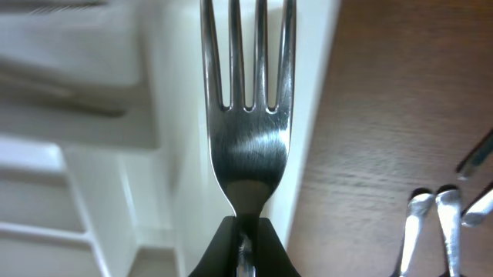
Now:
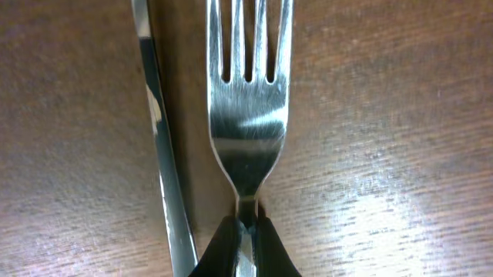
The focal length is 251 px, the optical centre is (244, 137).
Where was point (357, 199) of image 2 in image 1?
out of view
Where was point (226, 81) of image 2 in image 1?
moved
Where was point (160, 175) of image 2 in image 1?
out of view
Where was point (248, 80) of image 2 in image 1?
moved
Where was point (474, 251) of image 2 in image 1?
out of view
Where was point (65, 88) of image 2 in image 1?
out of view
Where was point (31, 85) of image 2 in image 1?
out of view
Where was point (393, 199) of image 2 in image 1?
out of view
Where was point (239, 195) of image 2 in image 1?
moved
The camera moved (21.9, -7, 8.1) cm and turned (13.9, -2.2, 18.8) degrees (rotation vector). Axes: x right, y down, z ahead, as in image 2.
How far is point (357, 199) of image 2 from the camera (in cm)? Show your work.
In image 1: out of view, so can't triangulate
Estimated depth: about 9.4 cm
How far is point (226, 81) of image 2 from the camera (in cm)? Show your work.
In image 1: it moved, so can't triangulate
Estimated depth: about 8.1 cm
